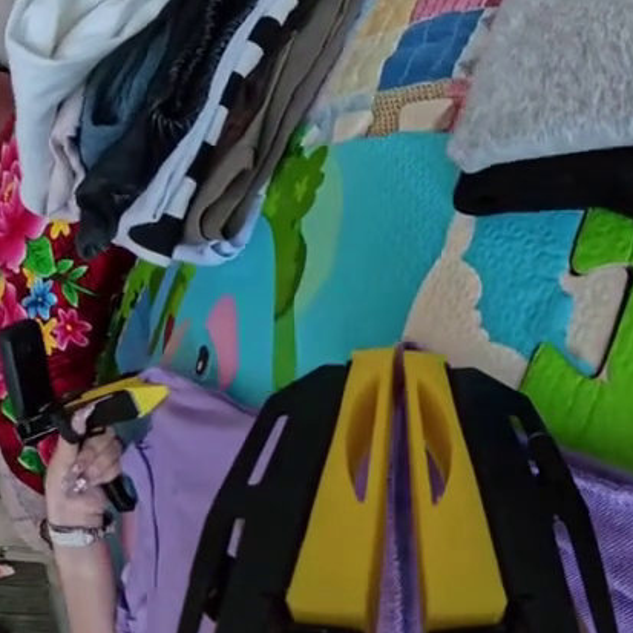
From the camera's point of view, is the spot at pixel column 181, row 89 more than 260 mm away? Yes
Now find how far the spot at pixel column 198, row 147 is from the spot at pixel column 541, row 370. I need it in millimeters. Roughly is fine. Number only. 338
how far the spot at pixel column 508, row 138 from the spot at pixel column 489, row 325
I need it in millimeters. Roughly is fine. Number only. 82
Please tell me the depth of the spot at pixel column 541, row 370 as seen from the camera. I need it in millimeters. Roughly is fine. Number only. 158
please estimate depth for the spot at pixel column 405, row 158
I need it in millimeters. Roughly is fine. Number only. 266
